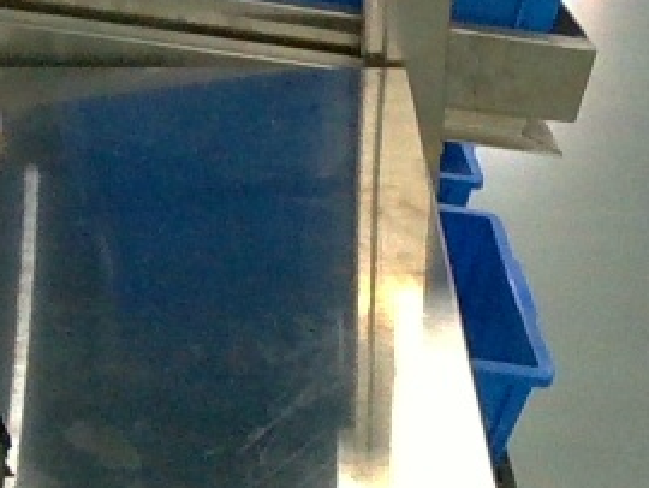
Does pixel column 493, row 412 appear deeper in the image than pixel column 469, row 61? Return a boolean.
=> true
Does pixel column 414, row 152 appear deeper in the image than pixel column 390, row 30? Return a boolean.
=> false
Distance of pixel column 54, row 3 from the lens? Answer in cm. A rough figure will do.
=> 78 cm
